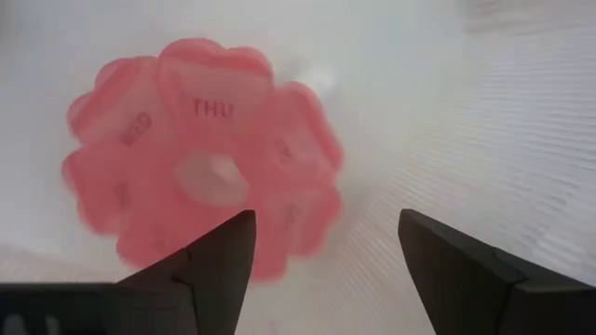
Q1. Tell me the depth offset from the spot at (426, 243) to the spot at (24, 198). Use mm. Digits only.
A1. 63

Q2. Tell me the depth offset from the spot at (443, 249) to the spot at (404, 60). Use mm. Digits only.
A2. 115

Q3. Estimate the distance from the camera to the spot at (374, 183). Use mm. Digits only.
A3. 208

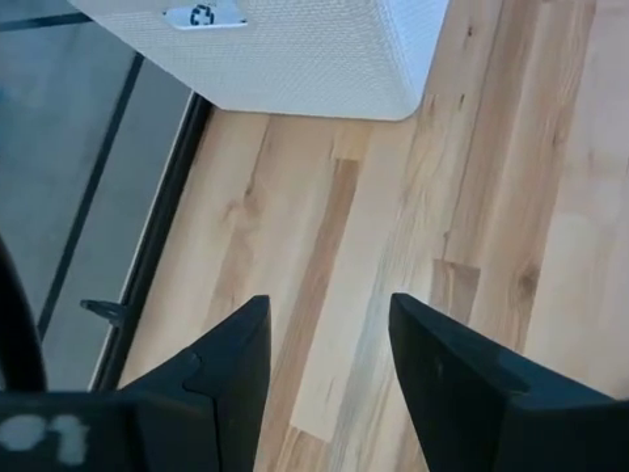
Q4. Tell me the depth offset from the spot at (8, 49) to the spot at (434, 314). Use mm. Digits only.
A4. -2530

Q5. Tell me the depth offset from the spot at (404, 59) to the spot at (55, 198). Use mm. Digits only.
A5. 1668

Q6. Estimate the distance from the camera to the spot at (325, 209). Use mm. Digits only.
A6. 444

